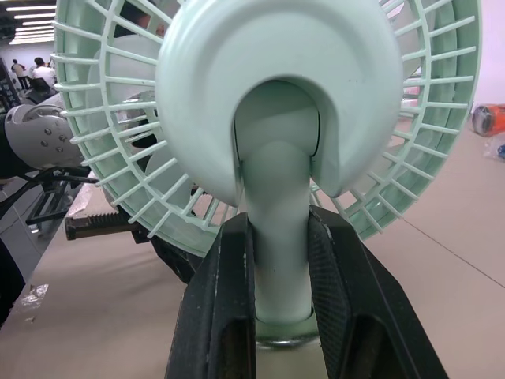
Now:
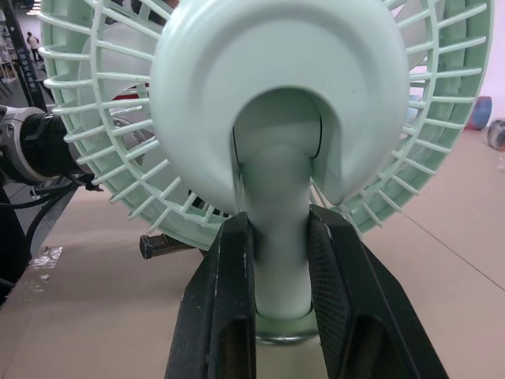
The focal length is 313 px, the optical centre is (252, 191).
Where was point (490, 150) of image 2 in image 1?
[477, 137]
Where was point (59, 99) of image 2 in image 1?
moved
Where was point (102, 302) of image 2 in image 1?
[90, 340]
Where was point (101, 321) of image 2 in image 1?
[89, 361]
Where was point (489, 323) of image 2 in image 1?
[492, 321]
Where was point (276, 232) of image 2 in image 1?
moved
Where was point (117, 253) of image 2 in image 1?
[105, 284]
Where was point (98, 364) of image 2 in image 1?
out of view
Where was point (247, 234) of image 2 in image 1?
on the gripper
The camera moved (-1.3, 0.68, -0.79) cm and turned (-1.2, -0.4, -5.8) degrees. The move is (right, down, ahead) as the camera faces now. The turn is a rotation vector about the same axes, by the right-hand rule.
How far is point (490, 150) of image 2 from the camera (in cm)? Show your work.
In image 1: (477, 137)
Lens distortion: small
With the camera's turn undone = (477, 137) rotated by (1.2, 0.4, 5.8) degrees = (486, 153)
Disparity in x = 486 - 490 = -4 px, too small to triangulate
Depth by eye ≈ 50.7 cm
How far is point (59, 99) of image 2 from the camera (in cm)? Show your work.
In image 1: it moved, so can't triangulate
Depth by eye ≈ 9.6 cm
